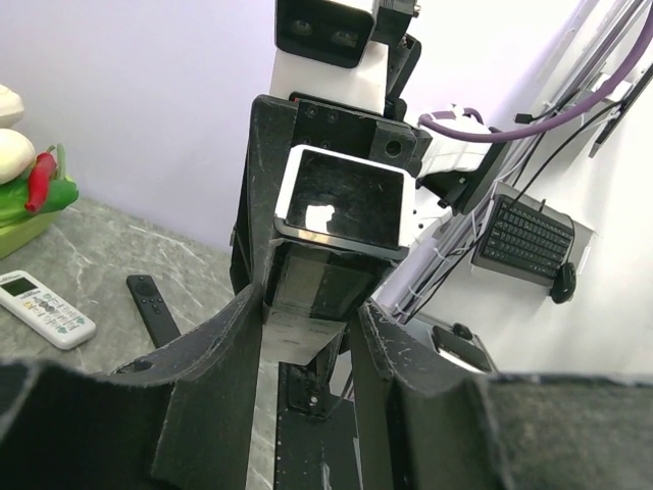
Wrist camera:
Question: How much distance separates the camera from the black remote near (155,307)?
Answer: 0.578 m

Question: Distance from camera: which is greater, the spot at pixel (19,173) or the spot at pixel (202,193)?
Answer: The spot at pixel (202,193)

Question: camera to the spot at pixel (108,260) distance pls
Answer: 0.627 m

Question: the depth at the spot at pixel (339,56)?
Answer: 0.189 m

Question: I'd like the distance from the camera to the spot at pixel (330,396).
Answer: 0.610 m

